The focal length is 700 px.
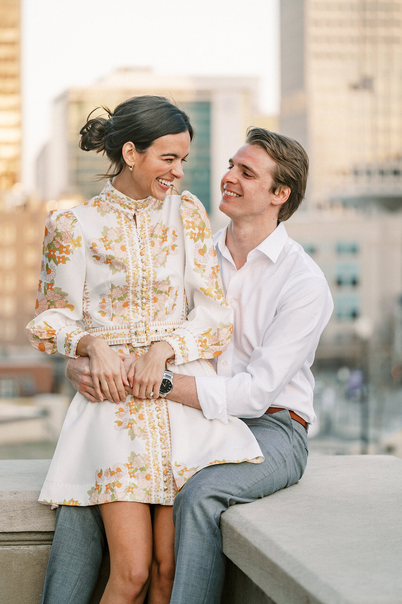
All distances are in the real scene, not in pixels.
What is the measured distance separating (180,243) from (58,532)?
3.25ft

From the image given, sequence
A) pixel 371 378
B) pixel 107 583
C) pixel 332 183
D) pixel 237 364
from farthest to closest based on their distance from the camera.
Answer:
pixel 332 183 > pixel 371 378 > pixel 237 364 > pixel 107 583

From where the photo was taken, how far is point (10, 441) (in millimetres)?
31909

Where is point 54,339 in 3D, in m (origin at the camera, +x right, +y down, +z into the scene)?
(-0.47, 0.12, 2.24)

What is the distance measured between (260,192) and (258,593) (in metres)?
1.41

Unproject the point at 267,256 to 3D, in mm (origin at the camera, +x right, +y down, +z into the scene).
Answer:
(240, -166, 2534)

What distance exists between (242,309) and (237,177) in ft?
1.70

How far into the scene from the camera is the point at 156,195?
2.33 metres

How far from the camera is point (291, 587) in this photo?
1500 mm

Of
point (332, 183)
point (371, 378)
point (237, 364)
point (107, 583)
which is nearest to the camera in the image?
point (107, 583)

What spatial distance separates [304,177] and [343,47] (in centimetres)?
8238

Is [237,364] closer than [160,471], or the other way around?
[160,471]

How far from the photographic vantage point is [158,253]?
7.63 ft

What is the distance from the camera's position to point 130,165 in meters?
2.32

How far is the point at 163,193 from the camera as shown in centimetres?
234

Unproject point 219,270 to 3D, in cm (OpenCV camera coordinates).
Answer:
(7, -11, 252)

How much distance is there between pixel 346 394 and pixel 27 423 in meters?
19.3

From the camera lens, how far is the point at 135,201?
7.83ft

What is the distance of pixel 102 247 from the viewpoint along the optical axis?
2.28 metres

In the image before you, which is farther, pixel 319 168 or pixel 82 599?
pixel 319 168

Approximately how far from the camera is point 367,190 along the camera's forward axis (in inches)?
2656

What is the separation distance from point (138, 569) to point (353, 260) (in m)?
61.5
